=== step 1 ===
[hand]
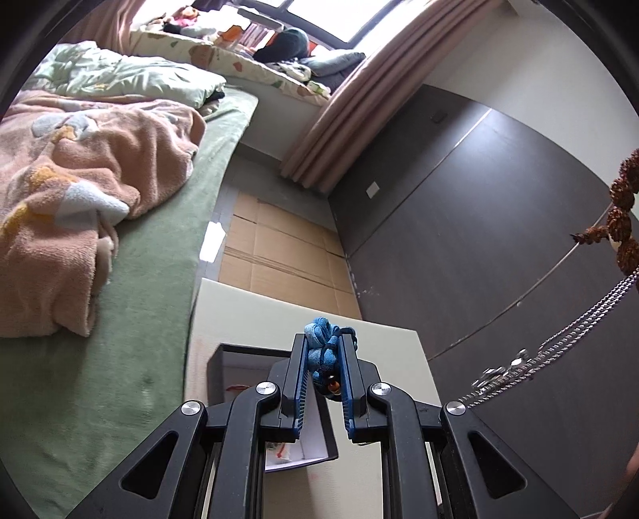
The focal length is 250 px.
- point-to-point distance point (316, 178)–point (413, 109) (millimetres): 847
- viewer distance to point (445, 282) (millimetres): 857
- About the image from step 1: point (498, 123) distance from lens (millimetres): 735
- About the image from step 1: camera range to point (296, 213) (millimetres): 1467
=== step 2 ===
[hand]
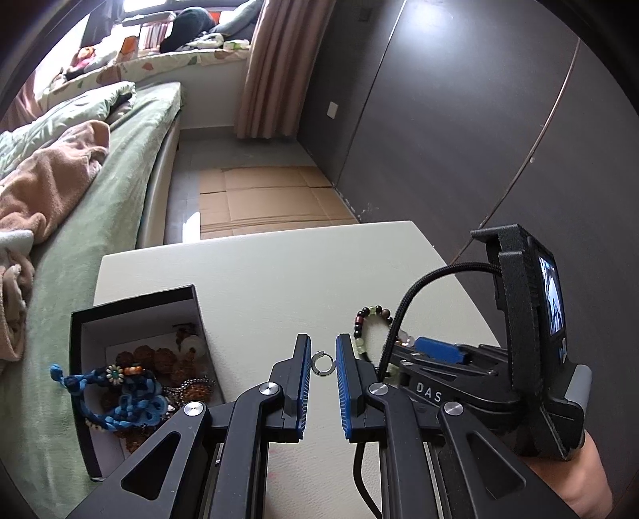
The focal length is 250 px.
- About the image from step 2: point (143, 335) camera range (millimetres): 160
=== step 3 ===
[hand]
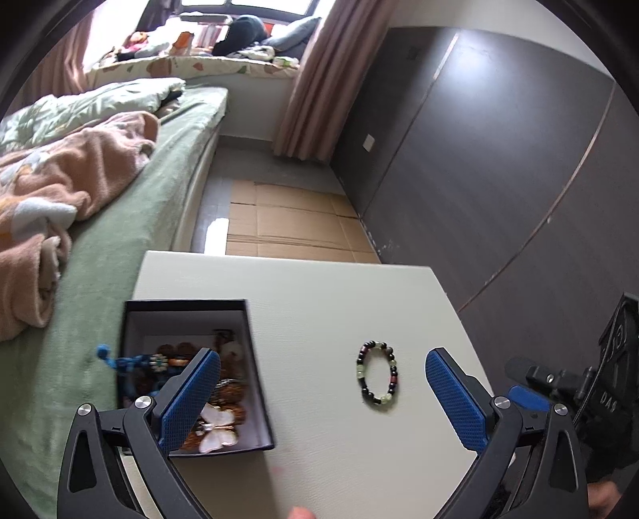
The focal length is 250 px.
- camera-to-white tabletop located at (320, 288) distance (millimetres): 306
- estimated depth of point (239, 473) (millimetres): 144
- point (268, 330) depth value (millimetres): 244
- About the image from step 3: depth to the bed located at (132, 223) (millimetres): 265
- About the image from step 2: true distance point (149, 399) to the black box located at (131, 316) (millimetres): 61
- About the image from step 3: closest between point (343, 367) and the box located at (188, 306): box located at (188, 306)
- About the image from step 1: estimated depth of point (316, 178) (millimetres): 1599
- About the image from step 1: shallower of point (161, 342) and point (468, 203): point (161, 342)
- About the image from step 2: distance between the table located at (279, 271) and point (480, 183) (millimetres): 625
